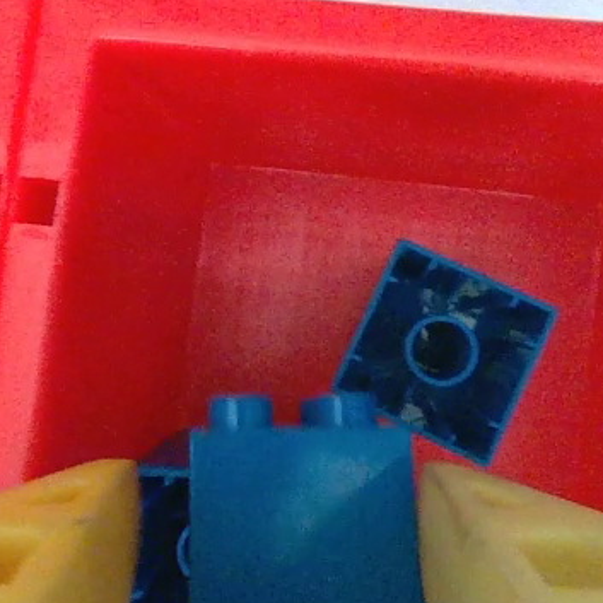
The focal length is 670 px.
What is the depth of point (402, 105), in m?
0.111
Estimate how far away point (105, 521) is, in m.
0.080
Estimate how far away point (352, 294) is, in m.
0.166
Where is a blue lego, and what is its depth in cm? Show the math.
Pixel: (304, 578)
Opposite edges: (192, 529), (415, 529)
Span in the image = 415 - 192 = 223 px
Actual span ~ 3.0 cm
Distance from the camera = focal length * actual span / span in the image = 670 * 3.0 / 223 = 9.0 cm
